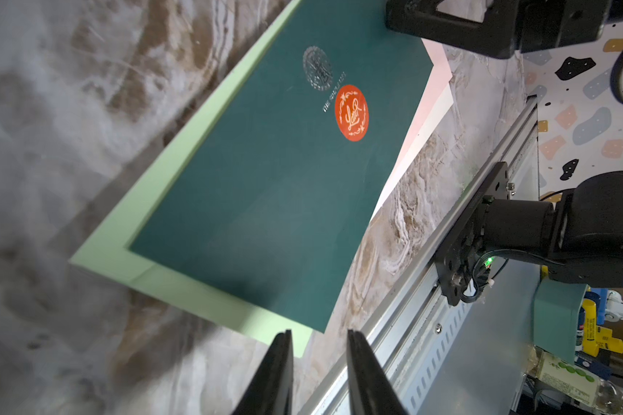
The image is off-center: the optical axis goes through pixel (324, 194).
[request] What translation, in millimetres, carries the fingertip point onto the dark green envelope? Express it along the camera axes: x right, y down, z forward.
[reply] (-29, -43, 19)
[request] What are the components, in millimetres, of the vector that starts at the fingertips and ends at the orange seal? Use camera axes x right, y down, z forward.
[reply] (18, -108, 51)
